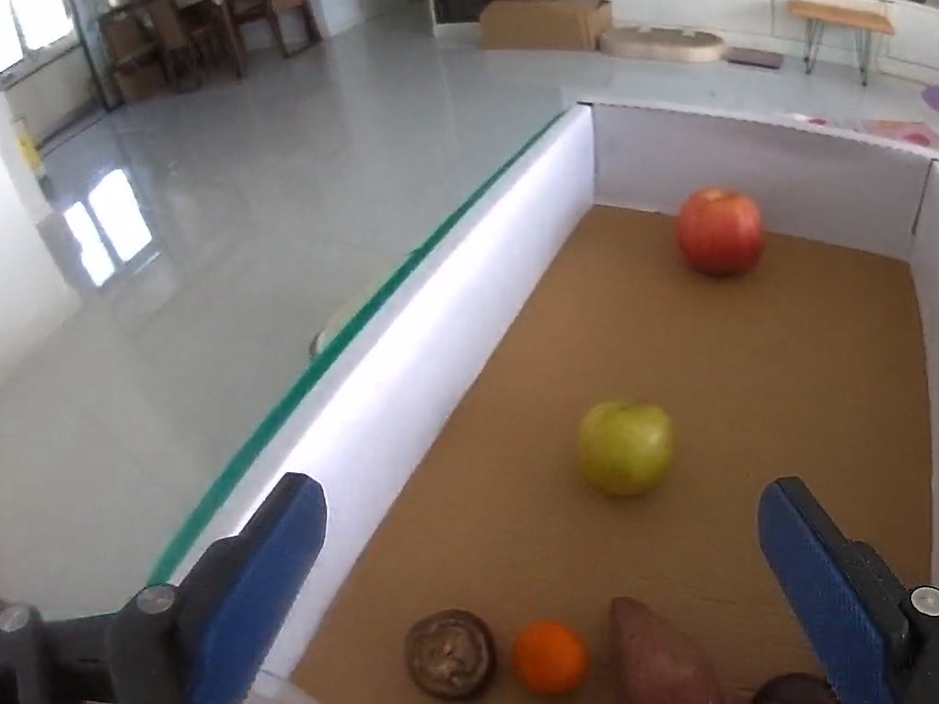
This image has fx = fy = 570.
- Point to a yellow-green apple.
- (626,447)
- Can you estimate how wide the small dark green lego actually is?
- small dark green lego not visible
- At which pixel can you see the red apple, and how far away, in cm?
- (718,231), 38.0 cm
